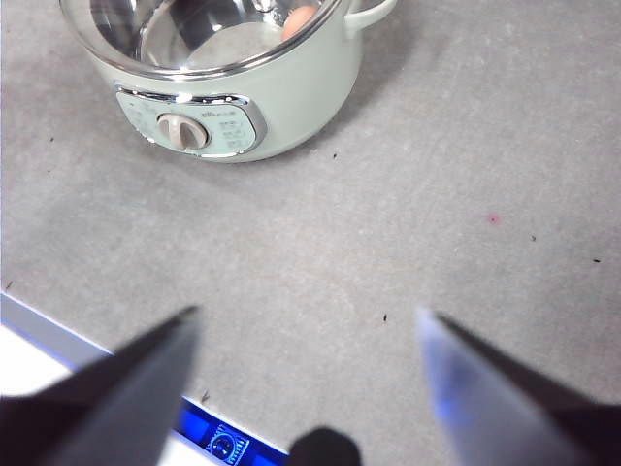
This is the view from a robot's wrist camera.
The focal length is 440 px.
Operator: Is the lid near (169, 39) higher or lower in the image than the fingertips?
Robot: Higher
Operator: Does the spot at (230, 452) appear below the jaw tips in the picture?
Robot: Yes
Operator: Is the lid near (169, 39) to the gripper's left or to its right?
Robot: Left
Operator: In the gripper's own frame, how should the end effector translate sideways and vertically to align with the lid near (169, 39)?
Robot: Left by 5.9 inches, up by 3.7 inches
